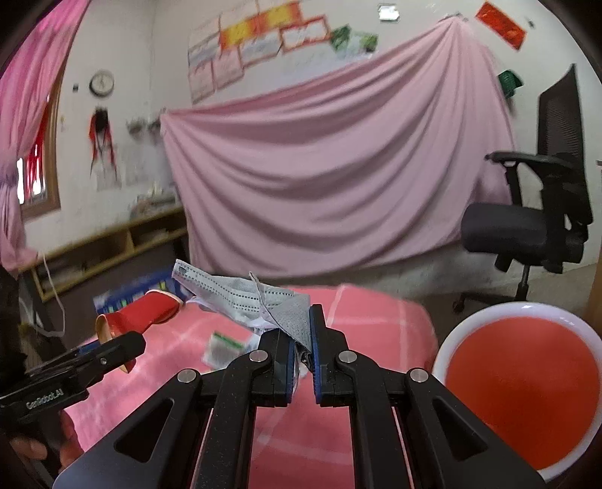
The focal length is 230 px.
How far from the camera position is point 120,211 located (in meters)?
1.078

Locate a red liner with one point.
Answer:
(523, 380)

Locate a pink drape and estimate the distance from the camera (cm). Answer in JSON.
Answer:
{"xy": [338, 169], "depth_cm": 97.5}

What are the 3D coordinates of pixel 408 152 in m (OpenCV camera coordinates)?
(0.483, -0.434, 0.867)

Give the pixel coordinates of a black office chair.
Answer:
(534, 210)

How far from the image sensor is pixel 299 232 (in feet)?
3.653

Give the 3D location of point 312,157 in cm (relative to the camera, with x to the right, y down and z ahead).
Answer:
(6.2, -43.3, 100.6)

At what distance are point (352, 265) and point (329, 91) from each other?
0.844 m

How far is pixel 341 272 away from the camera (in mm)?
1191

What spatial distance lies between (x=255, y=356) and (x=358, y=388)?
39 mm

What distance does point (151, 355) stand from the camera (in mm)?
263

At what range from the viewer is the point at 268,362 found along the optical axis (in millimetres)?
75

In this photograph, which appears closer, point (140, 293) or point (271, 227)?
point (140, 293)

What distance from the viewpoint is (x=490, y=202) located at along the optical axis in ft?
2.569

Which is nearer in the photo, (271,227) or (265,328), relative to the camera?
(265,328)

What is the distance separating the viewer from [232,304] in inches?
4.25

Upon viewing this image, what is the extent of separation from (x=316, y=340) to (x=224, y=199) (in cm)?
120.0

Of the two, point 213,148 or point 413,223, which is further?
point 213,148

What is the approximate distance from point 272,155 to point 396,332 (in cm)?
101.2

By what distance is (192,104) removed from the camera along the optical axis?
3.724 feet
